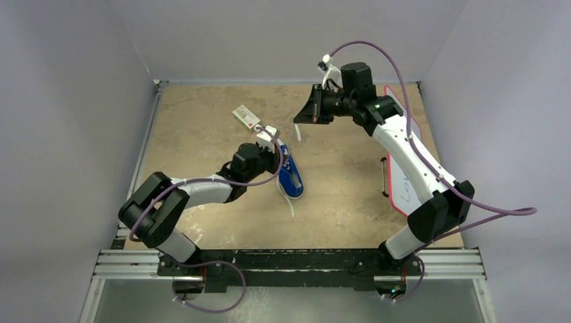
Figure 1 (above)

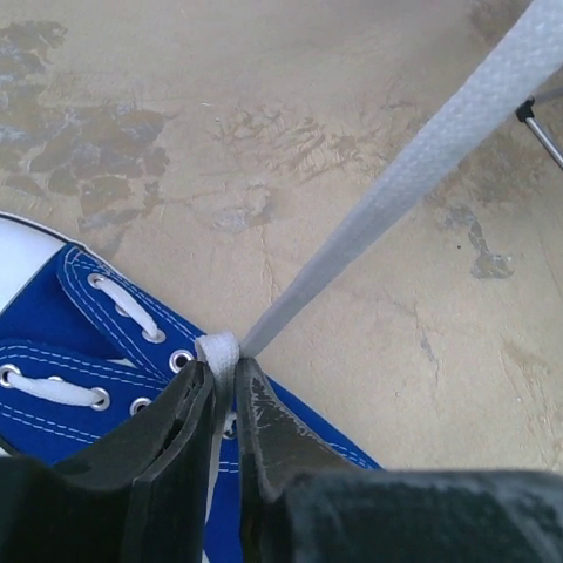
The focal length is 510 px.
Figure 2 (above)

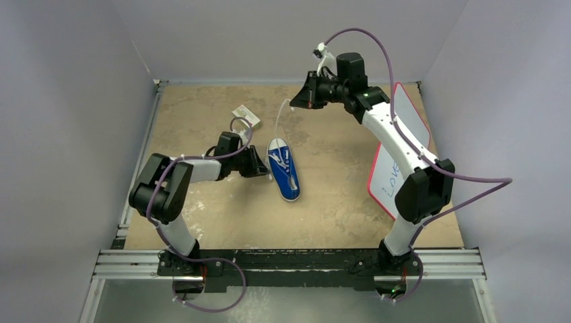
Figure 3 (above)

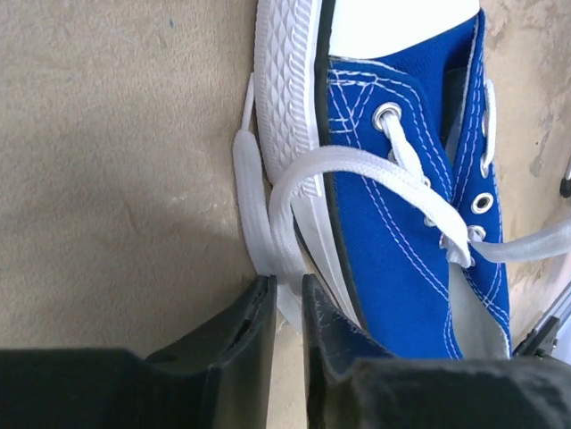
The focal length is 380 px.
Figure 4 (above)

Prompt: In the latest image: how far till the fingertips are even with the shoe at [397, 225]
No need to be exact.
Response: 14 mm

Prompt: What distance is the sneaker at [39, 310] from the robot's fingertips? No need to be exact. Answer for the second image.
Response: 89 mm

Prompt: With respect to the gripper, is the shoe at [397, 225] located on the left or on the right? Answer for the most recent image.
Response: right

